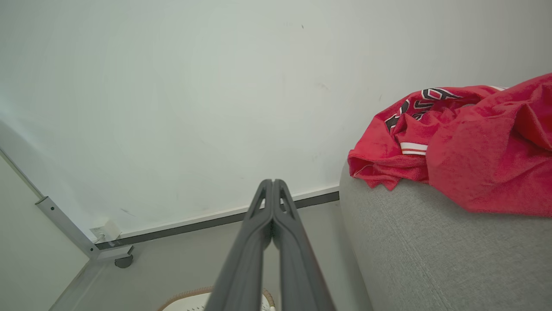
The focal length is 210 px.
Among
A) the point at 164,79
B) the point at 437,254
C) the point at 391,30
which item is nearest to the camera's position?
the point at 437,254

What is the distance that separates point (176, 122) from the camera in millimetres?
690

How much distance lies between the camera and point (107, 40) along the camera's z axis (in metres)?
0.572

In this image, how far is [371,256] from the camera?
0.314 meters

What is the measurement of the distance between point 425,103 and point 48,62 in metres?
0.995

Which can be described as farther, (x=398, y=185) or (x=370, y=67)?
(x=370, y=67)

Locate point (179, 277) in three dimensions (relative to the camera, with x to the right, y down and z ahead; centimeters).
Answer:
(-33.7, 37.1, 73.7)

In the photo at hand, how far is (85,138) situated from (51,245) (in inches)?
15.89

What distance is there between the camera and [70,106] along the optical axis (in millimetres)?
672

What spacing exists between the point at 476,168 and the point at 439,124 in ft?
0.346

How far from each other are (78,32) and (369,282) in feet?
3.090

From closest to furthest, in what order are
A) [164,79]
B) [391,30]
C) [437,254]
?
[437,254], [391,30], [164,79]

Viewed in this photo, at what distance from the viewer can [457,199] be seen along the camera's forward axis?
0.717ft

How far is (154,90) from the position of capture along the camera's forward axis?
0.639 meters

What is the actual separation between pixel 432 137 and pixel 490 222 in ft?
0.385

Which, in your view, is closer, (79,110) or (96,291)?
(79,110)

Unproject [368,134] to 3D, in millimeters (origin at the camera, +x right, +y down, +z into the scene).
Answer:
(170, -69, 379)

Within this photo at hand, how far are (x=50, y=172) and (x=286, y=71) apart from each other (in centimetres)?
99.9

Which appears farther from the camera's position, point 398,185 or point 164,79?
point 164,79

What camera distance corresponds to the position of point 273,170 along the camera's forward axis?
0.771 meters

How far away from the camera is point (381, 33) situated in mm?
542

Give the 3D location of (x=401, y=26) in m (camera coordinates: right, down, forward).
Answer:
(0.330, -0.380, 0.531)

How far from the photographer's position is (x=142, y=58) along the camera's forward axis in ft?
1.952
